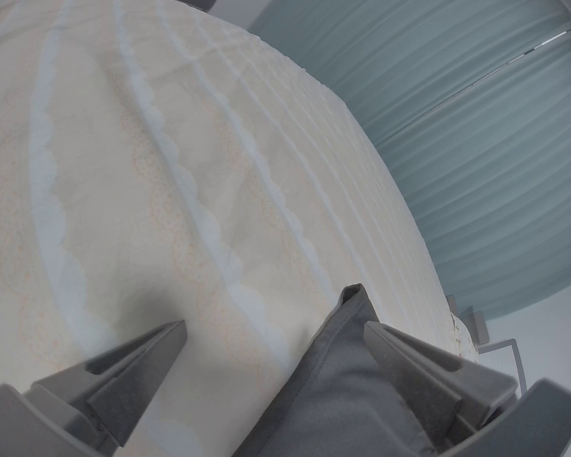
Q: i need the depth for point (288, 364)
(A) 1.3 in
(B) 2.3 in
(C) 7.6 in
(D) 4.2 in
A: D
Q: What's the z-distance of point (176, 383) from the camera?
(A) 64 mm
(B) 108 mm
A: A
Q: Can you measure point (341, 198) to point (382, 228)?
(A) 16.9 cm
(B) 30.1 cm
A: A
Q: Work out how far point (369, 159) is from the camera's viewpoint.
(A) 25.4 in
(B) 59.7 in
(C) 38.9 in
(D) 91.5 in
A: A
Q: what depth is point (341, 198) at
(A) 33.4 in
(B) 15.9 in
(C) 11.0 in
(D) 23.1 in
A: C
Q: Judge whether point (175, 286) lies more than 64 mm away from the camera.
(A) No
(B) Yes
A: B
